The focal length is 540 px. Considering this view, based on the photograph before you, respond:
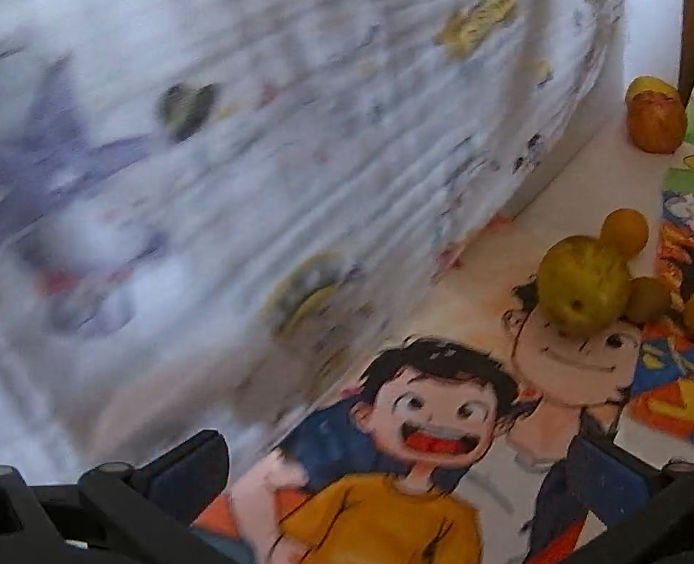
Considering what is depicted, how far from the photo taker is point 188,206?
135 millimetres

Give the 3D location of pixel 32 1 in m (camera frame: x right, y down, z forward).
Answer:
(-0.067, -0.059, 0.086)

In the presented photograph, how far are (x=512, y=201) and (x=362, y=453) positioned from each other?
227mm

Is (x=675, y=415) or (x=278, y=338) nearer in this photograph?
(x=278, y=338)

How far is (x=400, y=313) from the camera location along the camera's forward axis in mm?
243

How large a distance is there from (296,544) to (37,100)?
180 mm

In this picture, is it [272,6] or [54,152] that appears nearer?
[54,152]

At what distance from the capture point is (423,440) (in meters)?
0.233

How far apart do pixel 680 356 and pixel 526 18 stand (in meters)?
0.198

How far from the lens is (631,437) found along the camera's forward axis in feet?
0.664

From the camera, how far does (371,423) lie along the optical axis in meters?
0.242

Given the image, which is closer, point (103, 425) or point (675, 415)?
point (103, 425)

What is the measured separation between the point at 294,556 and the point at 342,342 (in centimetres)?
8.9

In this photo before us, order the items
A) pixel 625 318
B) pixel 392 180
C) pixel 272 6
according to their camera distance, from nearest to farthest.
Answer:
1. pixel 272 6
2. pixel 392 180
3. pixel 625 318

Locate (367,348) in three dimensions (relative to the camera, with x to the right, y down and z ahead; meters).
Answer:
(0.009, 0.029, 0.232)

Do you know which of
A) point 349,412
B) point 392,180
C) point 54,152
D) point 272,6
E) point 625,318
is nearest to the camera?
point 54,152

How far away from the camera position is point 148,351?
0.137 m

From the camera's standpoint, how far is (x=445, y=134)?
218mm

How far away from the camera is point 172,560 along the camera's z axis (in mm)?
65

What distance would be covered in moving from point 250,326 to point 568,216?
29.4 cm

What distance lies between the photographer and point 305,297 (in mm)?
181

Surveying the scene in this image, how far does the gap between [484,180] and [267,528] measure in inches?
8.18

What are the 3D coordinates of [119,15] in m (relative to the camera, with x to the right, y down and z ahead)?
(-0.052, -0.060, 0.102)
